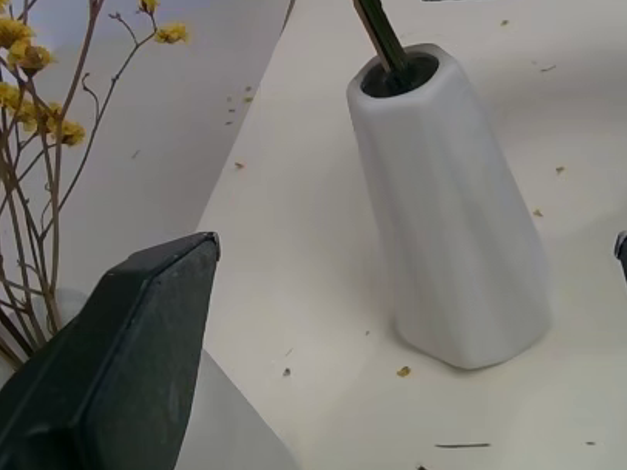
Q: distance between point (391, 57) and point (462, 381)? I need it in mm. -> 154 mm
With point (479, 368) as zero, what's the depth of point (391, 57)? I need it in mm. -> -69 mm
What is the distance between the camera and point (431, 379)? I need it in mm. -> 287 mm
